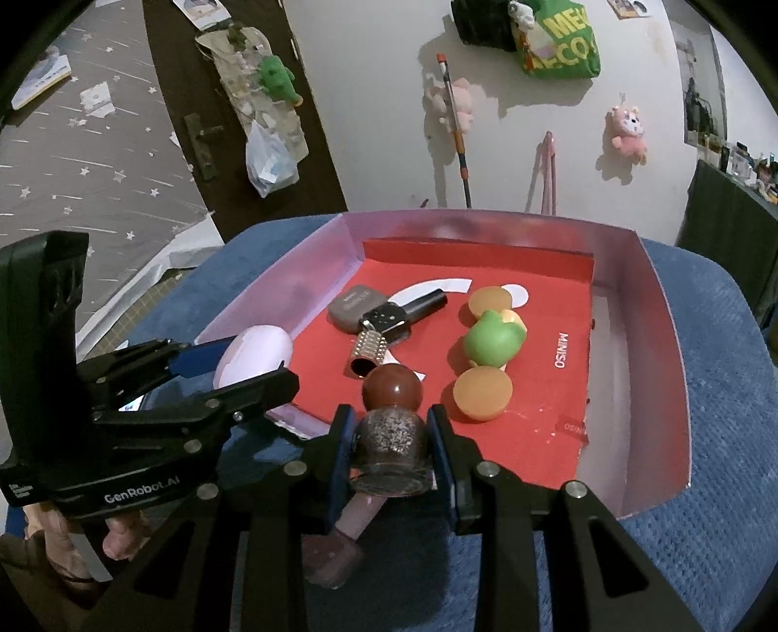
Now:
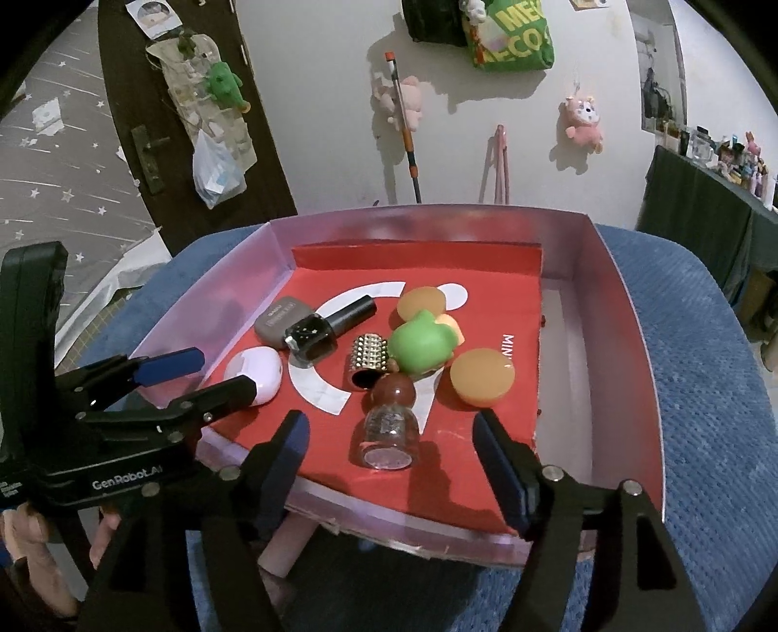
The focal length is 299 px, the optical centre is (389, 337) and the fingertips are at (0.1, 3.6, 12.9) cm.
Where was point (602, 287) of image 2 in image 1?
[645, 298]
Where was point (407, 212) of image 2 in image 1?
[470, 215]
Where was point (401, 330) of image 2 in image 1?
[477, 327]
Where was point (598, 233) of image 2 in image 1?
[644, 248]
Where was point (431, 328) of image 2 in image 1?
[504, 327]
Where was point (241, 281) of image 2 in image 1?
[313, 268]
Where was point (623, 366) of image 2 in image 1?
[660, 365]
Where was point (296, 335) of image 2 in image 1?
[375, 319]
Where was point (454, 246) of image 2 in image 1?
[515, 250]
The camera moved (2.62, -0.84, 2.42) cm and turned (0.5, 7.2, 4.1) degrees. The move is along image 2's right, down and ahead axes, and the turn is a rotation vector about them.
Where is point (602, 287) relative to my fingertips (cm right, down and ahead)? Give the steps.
Same point in image 1: (645, 298)
Lens distortion: too large to triangulate
Estimated depth ~ 15.3 cm
Right of the camera ~ 13.6 cm
Down from the camera ~ -3.2 cm
Offset = (right, down, depth) - fingertips = (13.6, -3.2, 15.3) - (0.1, 3.6, 12.9) = (13.5, -6.8, 2.4) cm
If I closed now, would that point be between the fingertips? no
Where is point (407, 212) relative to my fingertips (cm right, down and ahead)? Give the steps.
Same point in image 1: (470, 215)
Lens distortion: too large to triangulate
Estimated depth ~ 24.1 cm
Right of the camera ~ 1.5 cm
Down from the camera ~ -10.8 cm
Offset = (right, down, depth) - fingertips = (1.5, -10.8, 24.1) - (0.1, 3.6, 12.9) = (1.4, -14.4, 11.2) cm
If I closed now, would that point be between the fingertips? no
